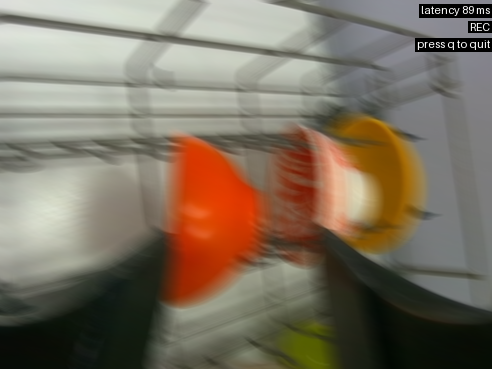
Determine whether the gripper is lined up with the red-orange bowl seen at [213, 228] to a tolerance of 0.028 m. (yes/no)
No
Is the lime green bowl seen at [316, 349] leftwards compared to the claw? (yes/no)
No
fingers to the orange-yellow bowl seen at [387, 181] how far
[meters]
0.211 m
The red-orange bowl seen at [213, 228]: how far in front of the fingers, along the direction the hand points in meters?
0.037 m
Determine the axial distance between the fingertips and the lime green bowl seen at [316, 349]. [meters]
0.025 m
